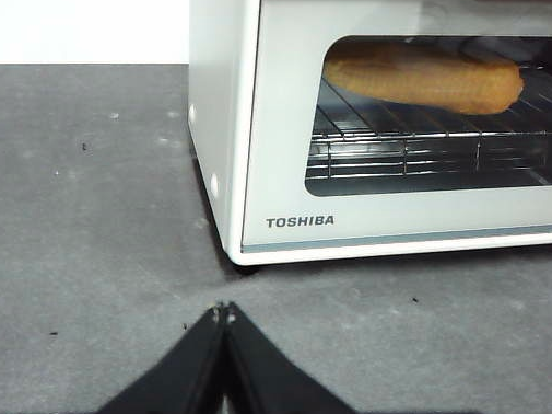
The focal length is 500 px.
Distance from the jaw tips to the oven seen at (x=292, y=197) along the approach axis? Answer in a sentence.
The forward distance from the fingertips along the tool axis to the oven seen at (x=292, y=197) is 157 millimetres.
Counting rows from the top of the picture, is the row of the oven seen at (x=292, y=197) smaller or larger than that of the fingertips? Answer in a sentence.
The row number is smaller for the oven seen at (x=292, y=197).
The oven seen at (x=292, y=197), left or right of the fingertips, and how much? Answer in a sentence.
Measured sideways from the fingers, the position of the oven seen at (x=292, y=197) is 37 millimetres to the right.
